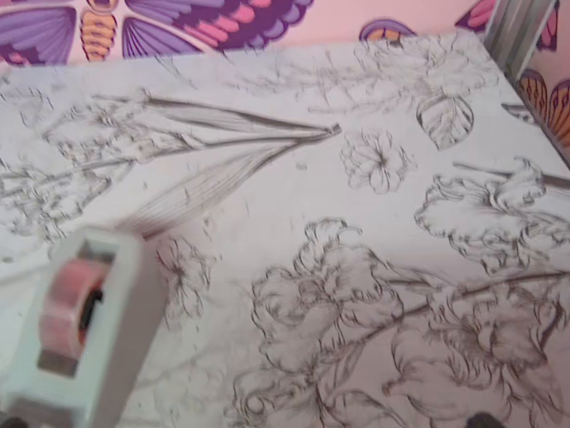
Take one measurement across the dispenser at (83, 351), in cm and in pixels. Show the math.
Real size ≈ 6.5 cm
Edges: (23, 326), (138, 374)
Size in the image = √((138 - 23)² + (374 - 326)²) = 125 px
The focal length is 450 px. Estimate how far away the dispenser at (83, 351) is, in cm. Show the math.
Distance from the camera = focal length × real size / size in the image = 450 × 6.5 / 125 = 23.4 cm
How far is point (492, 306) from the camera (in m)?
0.274
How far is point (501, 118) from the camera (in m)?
0.378
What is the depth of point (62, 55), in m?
0.459
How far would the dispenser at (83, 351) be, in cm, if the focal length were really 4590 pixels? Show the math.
Distance from the camera = focal length × real size / size in the image = 4590 × 6.5 / 125 = 238.7 cm
